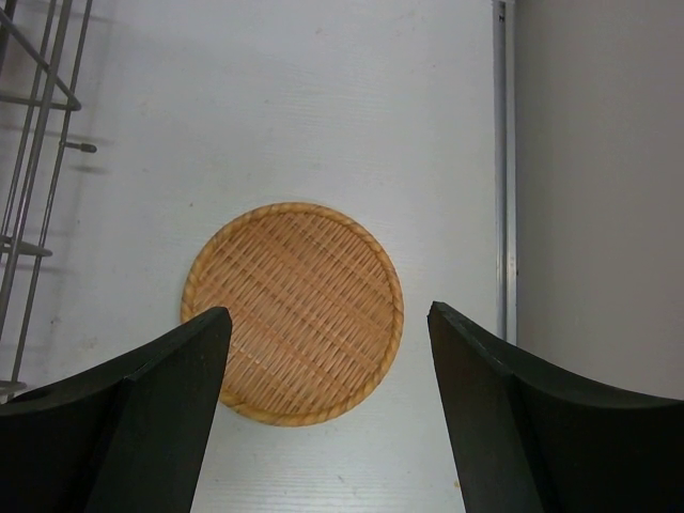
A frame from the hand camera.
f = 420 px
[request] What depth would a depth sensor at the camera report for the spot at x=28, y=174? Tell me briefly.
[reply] 32.4 cm, roughly.
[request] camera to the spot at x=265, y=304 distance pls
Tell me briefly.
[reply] Maybe 34.5 cm.
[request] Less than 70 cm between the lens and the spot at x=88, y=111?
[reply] Yep
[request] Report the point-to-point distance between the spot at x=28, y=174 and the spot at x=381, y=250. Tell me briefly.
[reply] Just about 28.5 cm.
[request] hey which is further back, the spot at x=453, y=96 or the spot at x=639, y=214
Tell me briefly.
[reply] I'd go with the spot at x=453, y=96.
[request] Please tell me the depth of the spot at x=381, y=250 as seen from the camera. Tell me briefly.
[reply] 35.9 cm, roughly.
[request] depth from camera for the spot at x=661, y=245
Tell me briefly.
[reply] Close to 29.9 cm.
